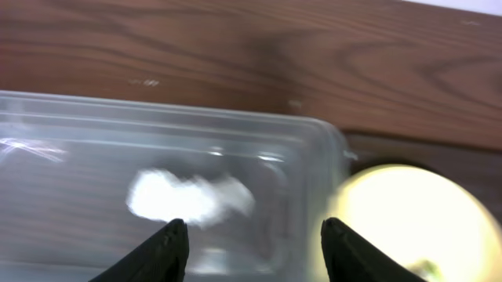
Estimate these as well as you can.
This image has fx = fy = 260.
Which word, left or right, makes 'the white tissue at [196, 200] is not to the ___ of the gripper' false from the camera's view? left
Which side of the gripper, from the camera's view, would an incorrect description put the white tissue at [196, 200] on, left or right? right
Swinging the camera right or left would put the dark brown serving tray at [469, 165] farther from the centre of view. Which is it? left
